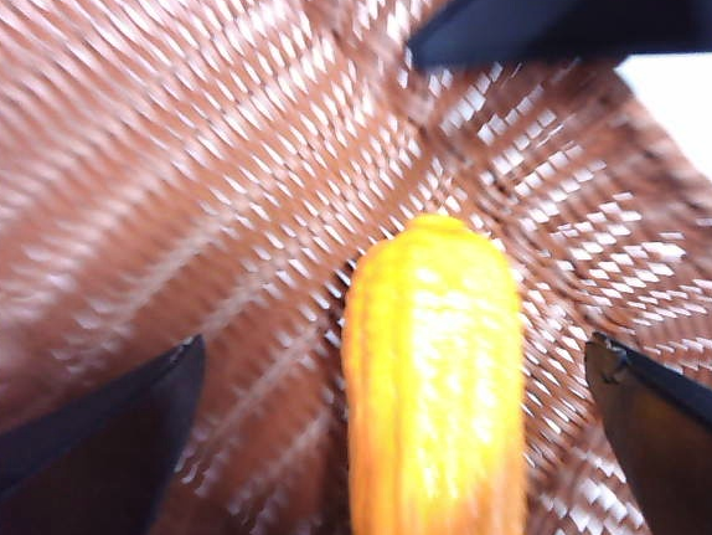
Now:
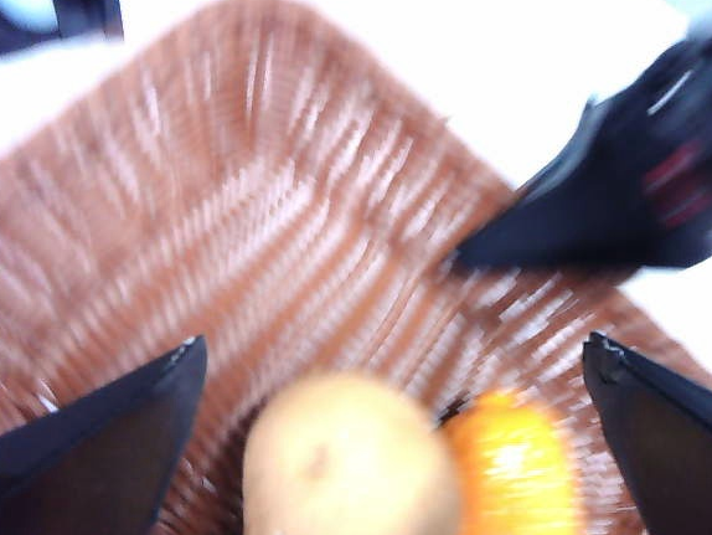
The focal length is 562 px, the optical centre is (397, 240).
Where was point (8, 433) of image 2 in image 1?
on the gripper
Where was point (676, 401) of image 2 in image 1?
on the gripper
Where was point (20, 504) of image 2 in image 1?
on the gripper
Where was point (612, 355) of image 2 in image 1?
on the gripper
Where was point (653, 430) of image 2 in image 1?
on the gripper
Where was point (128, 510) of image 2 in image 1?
on the gripper
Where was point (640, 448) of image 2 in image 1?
on the gripper
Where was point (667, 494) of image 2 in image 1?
on the gripper
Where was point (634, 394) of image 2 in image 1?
on the gripper
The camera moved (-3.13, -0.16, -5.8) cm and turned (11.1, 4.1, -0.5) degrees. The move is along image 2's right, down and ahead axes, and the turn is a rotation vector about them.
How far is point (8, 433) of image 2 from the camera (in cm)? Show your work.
In image 1: it moves with the camera, so can't triangulate
Depth ≈ 7.5 cm
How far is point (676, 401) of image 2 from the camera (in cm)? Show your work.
In image 1: it moves with the camera, so can't triangulate
Depth ≈ 8.9 cm
